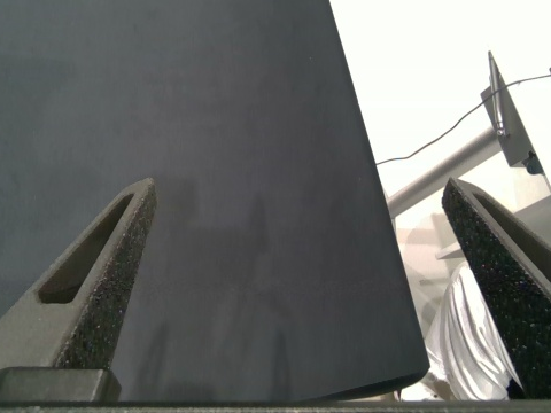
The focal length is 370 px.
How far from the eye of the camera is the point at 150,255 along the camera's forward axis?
343mm

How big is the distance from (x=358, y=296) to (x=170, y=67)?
33.2 centimetres

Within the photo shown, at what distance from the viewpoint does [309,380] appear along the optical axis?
0.347 m

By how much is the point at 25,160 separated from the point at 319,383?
0.343 metres

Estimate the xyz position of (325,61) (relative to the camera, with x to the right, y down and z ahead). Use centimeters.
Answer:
(6.8, -19.9, 51.1)

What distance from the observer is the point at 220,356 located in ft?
1.080

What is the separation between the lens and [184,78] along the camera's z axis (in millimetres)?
426

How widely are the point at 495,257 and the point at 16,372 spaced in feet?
0.352

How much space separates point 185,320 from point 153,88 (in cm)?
25.1

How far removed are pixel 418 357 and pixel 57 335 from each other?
1.298ft

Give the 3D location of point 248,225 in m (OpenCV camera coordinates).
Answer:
(-0.028, 0.020, 0.385)

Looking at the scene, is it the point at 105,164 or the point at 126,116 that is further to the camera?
the point at 126,116

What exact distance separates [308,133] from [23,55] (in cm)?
31.7

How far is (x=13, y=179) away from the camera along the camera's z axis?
0.326 meters

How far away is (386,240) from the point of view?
432 mm

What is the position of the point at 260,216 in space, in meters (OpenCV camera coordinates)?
(-0.017, 0.010, 0.393)

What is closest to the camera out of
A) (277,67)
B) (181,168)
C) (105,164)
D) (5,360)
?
(5,360)

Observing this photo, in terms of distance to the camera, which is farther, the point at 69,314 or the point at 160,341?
the point at 160,341

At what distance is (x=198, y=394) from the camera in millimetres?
312

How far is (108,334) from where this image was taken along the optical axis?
86 mm

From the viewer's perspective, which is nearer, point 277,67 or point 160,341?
point 160,341

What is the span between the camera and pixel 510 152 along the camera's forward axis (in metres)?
0.703

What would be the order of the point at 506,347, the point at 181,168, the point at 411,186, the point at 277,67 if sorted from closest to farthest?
the point at 506,347, the point at 181,168, the point at 277,67, the point at 411,186
